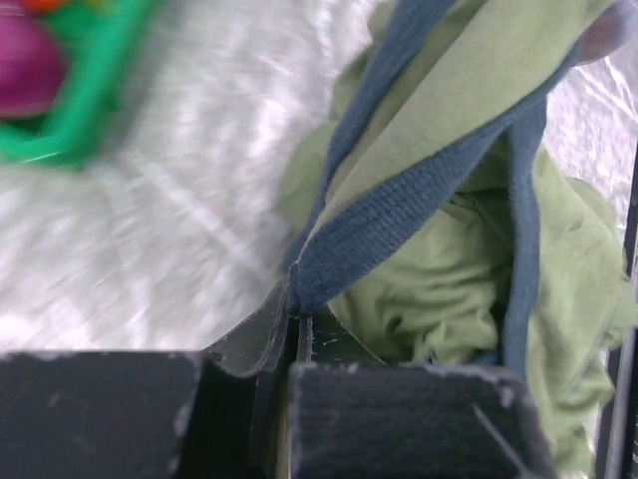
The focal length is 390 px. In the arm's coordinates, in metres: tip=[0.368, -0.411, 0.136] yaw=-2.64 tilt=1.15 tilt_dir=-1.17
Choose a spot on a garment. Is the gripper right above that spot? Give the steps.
Garment: at (449, 243)
Where the gripper would land: (302, 288)
Error right in the image ≈ 0.103 m
Error up in the image ≈ 0.040 m
Image right, in the arm's axes = (cos(yaw), sin(yaw)) = (cos(-2.64), sin(-2.64)) = (-0.877, -0.481)
Image up, in the arm's axes = (-sin(yaw), cos(yaw)) = (0.481, -0.877)
Move = error right · image right + error up · image up = 0.103 · (-0.877, -0.481) + 0.040 · (0.481, -0.877) = (-0.071, -0.085) m
Target = tip + move = (0.368, -0.411) + (-0.071, -0.085) = (0.297, -0.496) m
Length of the move = √((-0.071)² + (-0.085)²) = 0.111 m
Lined up (within 0.02 m)? 0.111 ≥ 0.02, so no
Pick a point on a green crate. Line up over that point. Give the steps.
Green crate: at (98, 39)
Where the gripper would land: (302, 288)
Error right in the image ≈ -0.104 m
Error up in the image ≈ 0.131 m
Image right, in the arm's axes = (cos(yaw), sin(yaw)) = (cos(-2.64), sin(-2.64)) = (-0.877, -0.481)
Image up, in the arm's axes = (-sin(yaw), cos(yaw)) = (0.481, -0.877)
Move = error right · image right + error up · image up = -0.104 · (-0.877, -0.481) + 0.131 · (0.481, -0.877) = (0.154, -0.065) m
Target = tip + move = (0.368, -0.411) + (0.154, -0.065) = (0.522, -0.476) m
Length of the move = √(0.154² + (-0.065)²) = 0.167 m
Lined up to begin with (within 0.02 m)? 0.167 ≥ 0.02, so no
